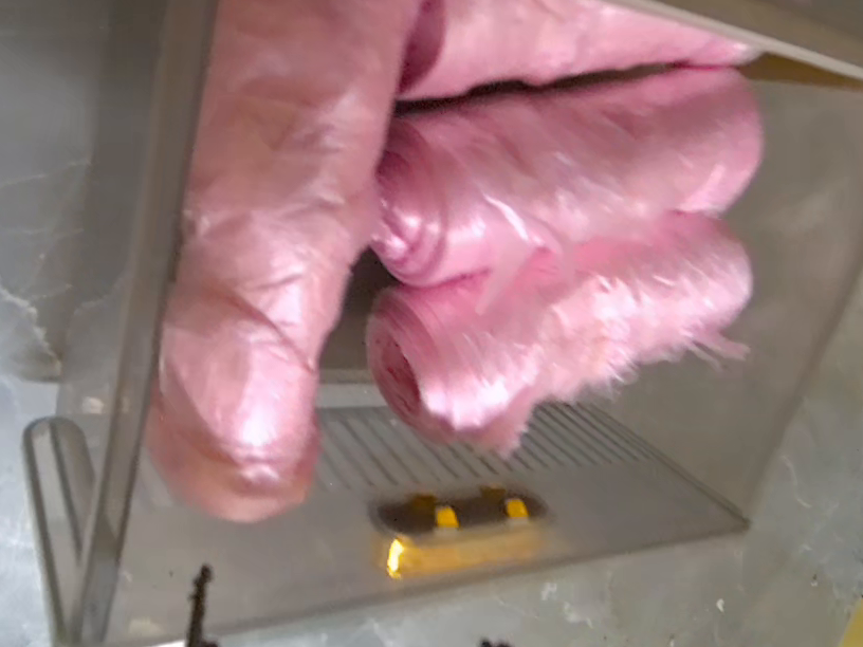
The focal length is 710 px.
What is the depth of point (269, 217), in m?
0.12
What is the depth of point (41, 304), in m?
0.16
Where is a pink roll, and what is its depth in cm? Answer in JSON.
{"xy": [480, 349], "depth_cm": 15.3}
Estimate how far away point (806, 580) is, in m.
0.41
